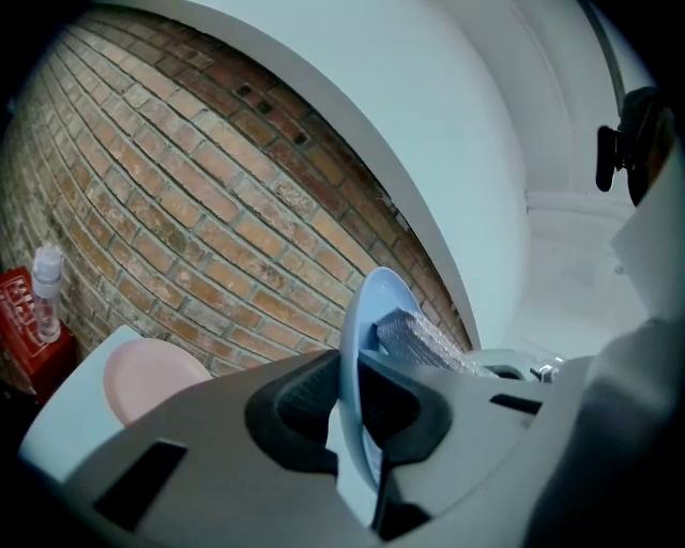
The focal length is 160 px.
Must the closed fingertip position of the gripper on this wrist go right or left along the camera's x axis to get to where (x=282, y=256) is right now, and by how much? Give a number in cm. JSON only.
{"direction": "left", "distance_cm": 14.7}

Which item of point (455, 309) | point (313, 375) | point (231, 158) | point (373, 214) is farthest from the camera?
point (455, 309)

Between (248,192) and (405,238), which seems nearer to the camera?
(248,192)

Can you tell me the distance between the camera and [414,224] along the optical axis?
43.1 centimetres

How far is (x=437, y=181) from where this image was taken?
32.3 cm

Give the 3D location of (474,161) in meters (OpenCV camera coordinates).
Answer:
(0.423, -0.359, 0.370)

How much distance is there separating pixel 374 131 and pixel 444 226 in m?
0.285

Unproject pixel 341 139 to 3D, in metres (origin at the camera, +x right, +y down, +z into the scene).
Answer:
(-0.001, -0.345, 0.348)

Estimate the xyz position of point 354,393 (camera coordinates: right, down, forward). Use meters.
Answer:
(0.007, 0.073, 0.085)

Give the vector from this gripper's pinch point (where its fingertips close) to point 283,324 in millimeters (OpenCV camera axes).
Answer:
(-162, 81, 286)

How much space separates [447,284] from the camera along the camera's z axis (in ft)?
1.941

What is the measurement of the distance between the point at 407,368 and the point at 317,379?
4.8cm

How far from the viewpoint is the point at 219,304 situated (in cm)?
31.6

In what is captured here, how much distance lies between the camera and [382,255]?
485 millimetres

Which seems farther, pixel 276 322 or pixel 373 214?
pixel 373 214

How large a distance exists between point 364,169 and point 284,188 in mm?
222

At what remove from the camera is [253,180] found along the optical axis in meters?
0.292

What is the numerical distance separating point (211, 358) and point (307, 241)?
39.7cm

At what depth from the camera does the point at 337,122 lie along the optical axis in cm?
27.4

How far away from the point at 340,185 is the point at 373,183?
101 millimetres

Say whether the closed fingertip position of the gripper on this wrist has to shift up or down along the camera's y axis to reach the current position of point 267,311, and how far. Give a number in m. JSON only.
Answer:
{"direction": "down", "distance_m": 0.042}

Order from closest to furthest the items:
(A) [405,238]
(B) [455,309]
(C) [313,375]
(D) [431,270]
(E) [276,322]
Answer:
(C) [313,375] → (E) [276,322] → (A) [405,238] → (D) [431,270] → (B) [455,309]

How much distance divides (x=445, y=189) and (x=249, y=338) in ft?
2.041

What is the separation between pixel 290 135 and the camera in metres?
0.297

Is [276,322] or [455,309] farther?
[455,309]

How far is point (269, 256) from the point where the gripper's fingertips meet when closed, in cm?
30.6

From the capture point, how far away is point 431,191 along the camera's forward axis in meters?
0.325
